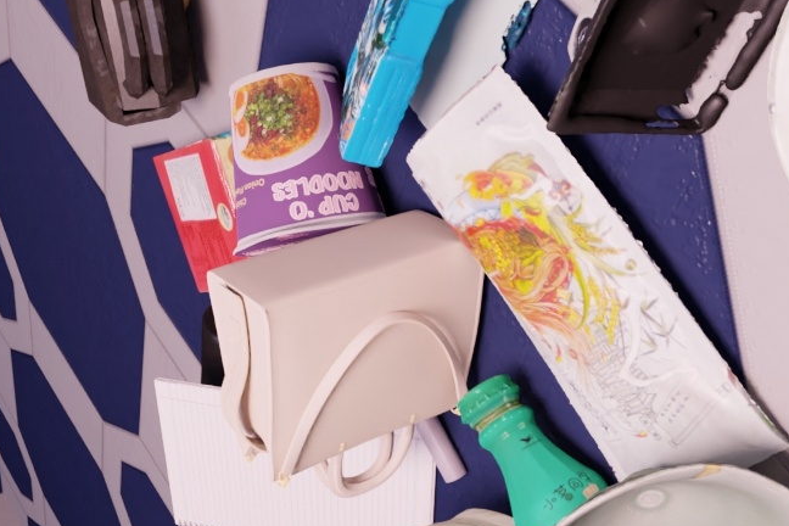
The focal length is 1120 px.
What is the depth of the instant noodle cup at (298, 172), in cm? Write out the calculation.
Edges: (264, 70), (311, 238)
Physical span ~ 12.9 cm
Apparent span = sqrt((311 - 264)**2 + (238 - 70)**2) = 174 px
Depth = focal length * physical span / apparent span = 1120 * 12.9 / 174 = 83.0 cm
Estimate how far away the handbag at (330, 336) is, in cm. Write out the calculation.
Edges: (359, 225), (359, 495)
Physical span ~ 19.1 cm
Apparent span = 495 - 225 = 270 px
Depth = focal length * physical span / apparent span = 1120 * 19.1 / 270 = 79.2 cm
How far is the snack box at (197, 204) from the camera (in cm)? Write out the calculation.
Edges: (160, 154), (207, 291)
Physical span ~ 13.8 cm
Apparent span = sqrt((207 - 160)**2 + (291 - 154)**2) = 145 px
Depth = focal length * physical span / apparent span = 1120 * 13.8 / 145 = 106.6 cm
